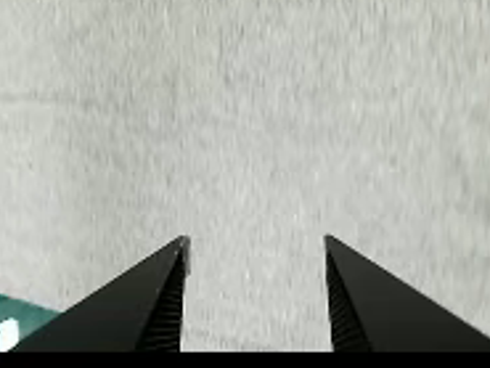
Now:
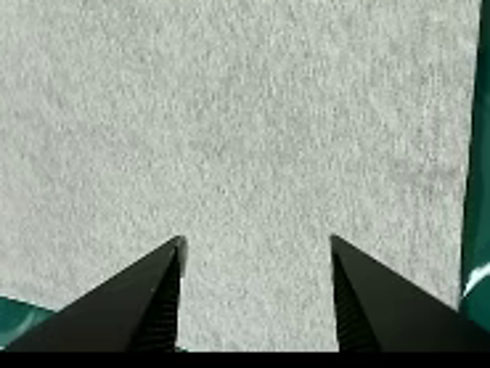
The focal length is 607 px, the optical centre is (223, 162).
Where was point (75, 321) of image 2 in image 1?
on the gripper
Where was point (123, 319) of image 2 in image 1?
on the gripper
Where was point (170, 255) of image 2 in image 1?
on the gripper
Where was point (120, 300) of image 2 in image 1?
on the gripper
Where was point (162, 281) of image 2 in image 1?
on the gripper
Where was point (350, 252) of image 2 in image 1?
on the gripper
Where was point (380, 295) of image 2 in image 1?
on the gripper
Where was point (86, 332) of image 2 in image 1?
on the gripper
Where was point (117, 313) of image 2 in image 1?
on the gripper
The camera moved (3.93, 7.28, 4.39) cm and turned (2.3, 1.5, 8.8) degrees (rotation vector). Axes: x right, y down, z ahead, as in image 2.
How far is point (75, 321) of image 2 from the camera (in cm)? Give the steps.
Match in image 1: it moves with the camera, so can't triangulate
Estimated depth ≈ 11.3 cm
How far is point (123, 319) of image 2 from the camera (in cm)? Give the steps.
Match in image 1: it moves with the camera, so can't triangulate
Estimated depth ≈ 11.5 cm
